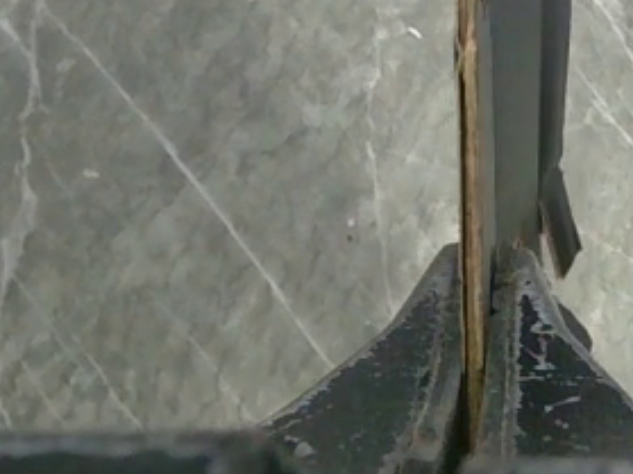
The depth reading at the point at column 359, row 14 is 51.0 centimetres.
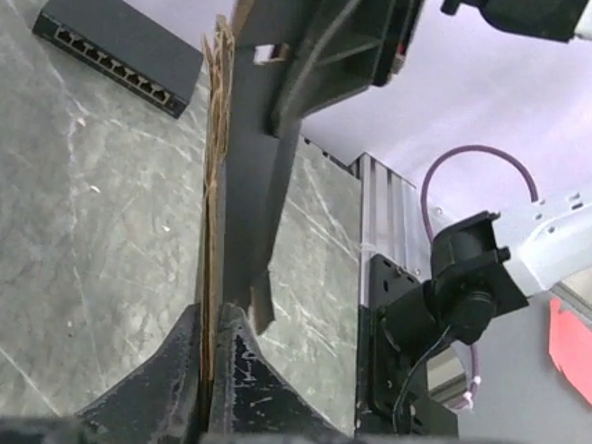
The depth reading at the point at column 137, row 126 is 55.7 centimetres.
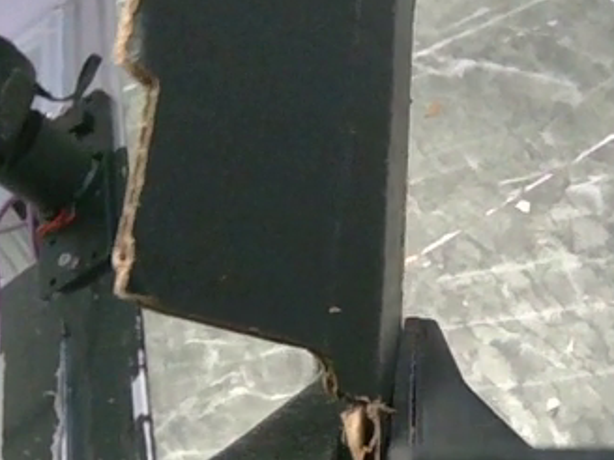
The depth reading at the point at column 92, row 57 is 74.5 centimetres.
